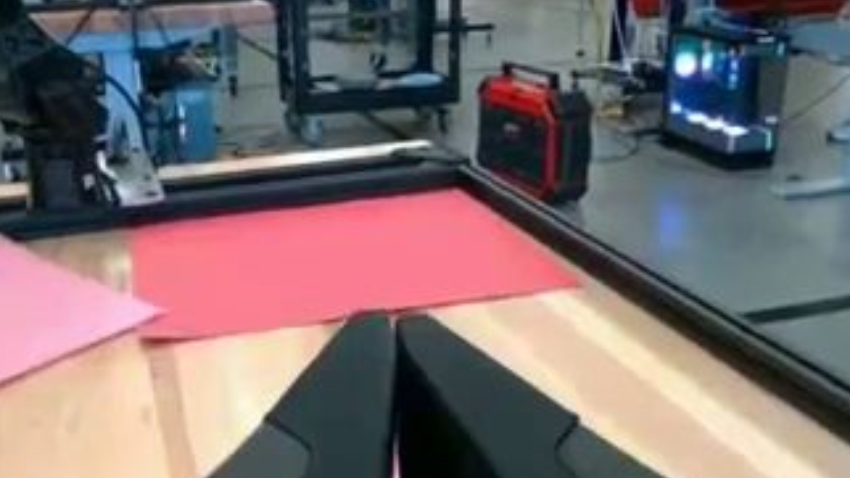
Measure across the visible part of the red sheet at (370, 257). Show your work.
Physical span ~ 30.5 cm
Opposite edges: (135, 286), (528, 239)
Apparent span = sqrt((528 - 135)**2 + (286 - 239)**2) = 396 px
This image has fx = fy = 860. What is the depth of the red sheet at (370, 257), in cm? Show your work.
Distance from the camera = focal length * physical span / apparent span = 860 * 30.5 / 396 = 66.2 cm
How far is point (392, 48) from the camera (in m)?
3.81
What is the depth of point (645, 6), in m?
4.16
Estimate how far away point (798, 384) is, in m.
0.44
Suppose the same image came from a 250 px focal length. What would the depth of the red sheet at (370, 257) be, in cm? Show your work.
Distance from the camera = focal length * physical span / apparent span = 250 * 30.5 / 396 = 19.3 cm
